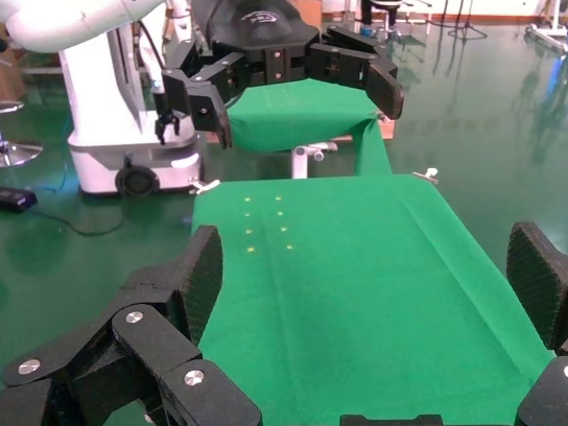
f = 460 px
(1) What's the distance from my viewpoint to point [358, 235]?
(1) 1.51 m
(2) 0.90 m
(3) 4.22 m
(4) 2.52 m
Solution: (2) 0.90 m
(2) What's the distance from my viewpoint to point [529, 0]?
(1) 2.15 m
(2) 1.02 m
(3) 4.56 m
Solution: (3) 4.56 m
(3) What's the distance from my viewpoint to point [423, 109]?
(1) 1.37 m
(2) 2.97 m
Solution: (2) 2.97 m
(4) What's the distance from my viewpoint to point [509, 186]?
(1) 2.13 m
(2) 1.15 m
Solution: (1) 2.13 m
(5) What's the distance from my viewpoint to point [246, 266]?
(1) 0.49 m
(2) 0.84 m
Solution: (2) 0.84 m
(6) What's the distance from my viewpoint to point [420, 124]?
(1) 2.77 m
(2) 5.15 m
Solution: (1) 2.77 m
